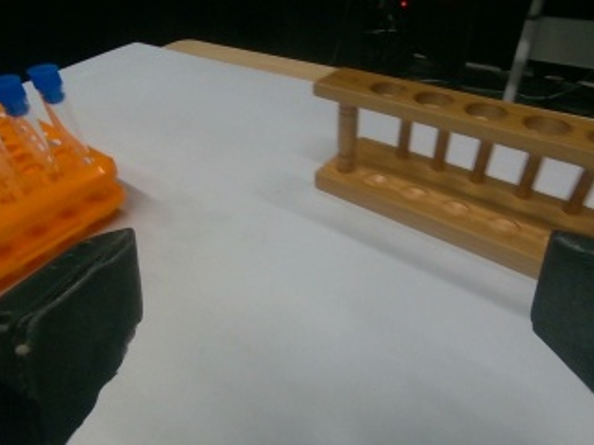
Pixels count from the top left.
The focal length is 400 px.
camera to the surface at (355, 26) distance pls
Report lengths in cm. 155.5cm
I want the one farther from the camera, the surface at (67, 125) or the surface at (383, 65). the surface at (383, 65)
Of the surface at (244, 60) and the surface at (138, 149), which sits deeper in the scene? the surface at (244, 60)
Is distance camera to the surface at (206, 62) smaller than 100cm? yes
